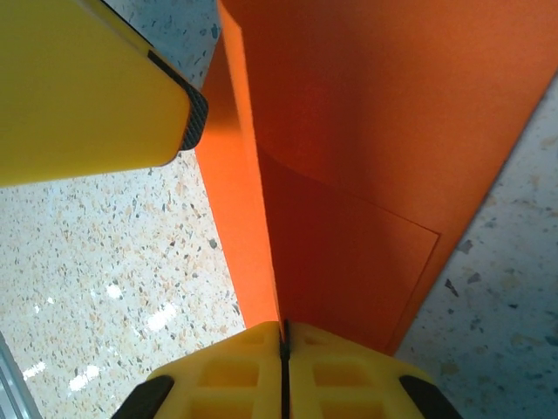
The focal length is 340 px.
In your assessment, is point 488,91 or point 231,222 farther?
point 231,222

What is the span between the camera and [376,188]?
0.086 metres

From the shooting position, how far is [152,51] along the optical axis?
9.3 cm

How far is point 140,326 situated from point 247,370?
0.101 m

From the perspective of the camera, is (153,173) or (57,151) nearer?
(57,151)

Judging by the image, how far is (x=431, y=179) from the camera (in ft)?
0.260

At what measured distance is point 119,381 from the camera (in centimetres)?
16.5

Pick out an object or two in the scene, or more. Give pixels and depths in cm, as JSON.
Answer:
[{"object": "paper", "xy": [366, 131], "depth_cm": 8.7}]

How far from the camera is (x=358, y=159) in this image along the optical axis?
88 millimetres

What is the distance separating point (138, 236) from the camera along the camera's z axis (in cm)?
15.1

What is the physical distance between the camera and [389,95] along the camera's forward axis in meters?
0.083

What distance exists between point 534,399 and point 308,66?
9.4 centimetres

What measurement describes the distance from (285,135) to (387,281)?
4.9 cm

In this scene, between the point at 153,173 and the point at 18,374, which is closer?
the point at 153,173

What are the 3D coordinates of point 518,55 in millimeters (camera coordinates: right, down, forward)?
(48, -32, 68)

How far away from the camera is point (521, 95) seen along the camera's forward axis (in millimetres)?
69

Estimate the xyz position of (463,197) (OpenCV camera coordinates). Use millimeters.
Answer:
(41, -3, 76)

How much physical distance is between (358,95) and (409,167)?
0.074 feet
